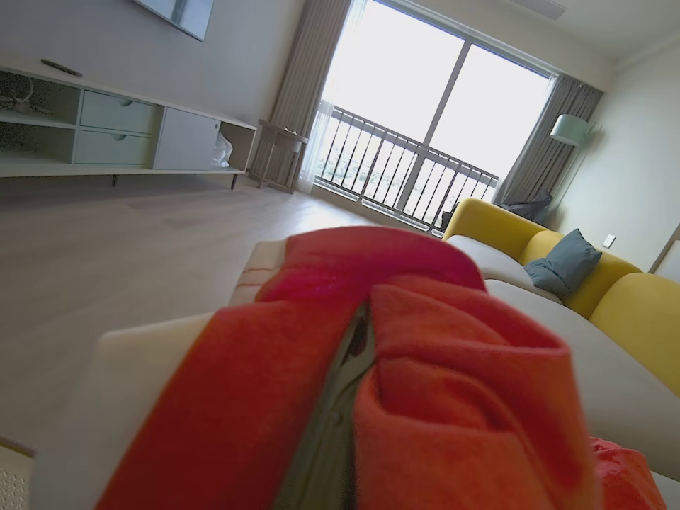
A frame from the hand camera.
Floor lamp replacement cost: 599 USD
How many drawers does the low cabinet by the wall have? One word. Two
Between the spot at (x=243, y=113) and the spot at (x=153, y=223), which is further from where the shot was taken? The spot at (x=243, y=113)
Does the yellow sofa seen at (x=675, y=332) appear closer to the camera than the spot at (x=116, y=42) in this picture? Yes
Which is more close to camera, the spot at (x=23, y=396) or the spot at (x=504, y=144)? The spot at (x=23, y=396)
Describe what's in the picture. A gripper holds a piece of fabric in a tilted view of a living room with a sofa, a low cabinet, a floor lamp and a big window with a railing outside.
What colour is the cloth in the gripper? The cloth is red-orange.
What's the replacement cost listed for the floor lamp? 599 USD
